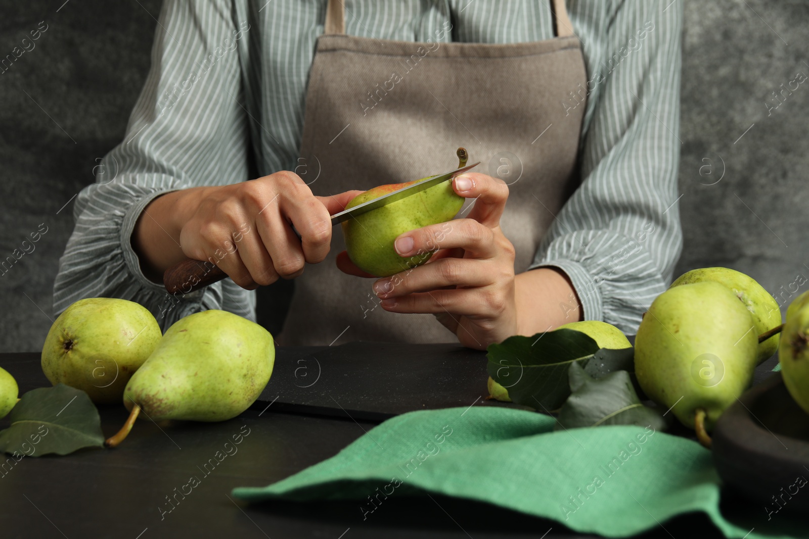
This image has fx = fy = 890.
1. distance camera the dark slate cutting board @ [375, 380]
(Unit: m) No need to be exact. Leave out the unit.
0.55
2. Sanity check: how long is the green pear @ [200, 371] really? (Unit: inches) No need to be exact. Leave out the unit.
4
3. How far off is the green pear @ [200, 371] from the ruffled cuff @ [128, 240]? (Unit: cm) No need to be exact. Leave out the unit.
29
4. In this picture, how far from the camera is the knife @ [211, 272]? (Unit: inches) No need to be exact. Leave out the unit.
24
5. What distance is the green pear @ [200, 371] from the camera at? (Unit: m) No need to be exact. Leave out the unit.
0.46
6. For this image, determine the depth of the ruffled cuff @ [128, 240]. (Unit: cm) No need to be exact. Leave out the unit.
71
